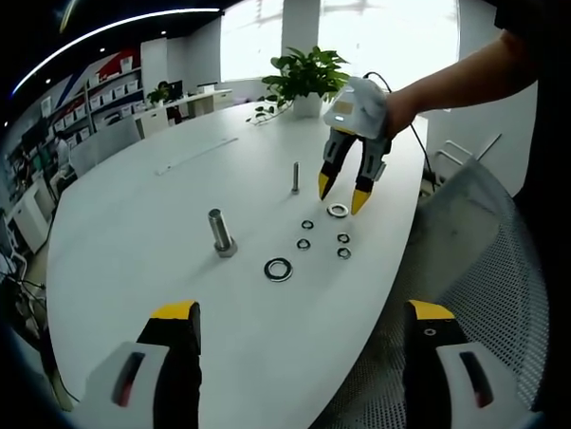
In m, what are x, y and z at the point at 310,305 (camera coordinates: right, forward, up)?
(0.027, 0.202, -0.099)

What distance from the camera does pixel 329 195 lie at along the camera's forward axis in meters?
0.36

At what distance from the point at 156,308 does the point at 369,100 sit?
349 millimetres

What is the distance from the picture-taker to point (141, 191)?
39.6 centimetres

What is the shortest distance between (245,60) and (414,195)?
11.364ft

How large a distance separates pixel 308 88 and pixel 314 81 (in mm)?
43

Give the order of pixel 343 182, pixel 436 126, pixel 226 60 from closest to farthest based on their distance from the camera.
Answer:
pixel 343 182
pixel 436 126
pixel 226 60

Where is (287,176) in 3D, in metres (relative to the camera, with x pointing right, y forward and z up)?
(0.005, 0.421, 0.082)

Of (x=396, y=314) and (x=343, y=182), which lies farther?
(x=343, y=182)

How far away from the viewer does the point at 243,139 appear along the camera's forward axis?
0.62 m

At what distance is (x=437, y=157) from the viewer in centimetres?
113.4

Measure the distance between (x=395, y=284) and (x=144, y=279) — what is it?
0.34 meters

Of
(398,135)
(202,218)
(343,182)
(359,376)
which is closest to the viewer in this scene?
(359,376)

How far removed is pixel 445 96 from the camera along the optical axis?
19.0 centimetres

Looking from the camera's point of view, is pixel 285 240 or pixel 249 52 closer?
pixel 285 240

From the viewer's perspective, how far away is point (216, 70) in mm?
2870

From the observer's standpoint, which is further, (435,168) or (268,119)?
(435,168)

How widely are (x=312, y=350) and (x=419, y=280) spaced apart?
0.546 feet

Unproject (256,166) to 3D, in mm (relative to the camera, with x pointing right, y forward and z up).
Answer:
(-68, 458, 112)

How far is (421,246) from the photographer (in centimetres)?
26.2

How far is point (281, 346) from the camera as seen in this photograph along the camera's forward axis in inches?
6.52

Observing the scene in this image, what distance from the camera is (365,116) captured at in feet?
0.65

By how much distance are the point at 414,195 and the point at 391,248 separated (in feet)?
0.64
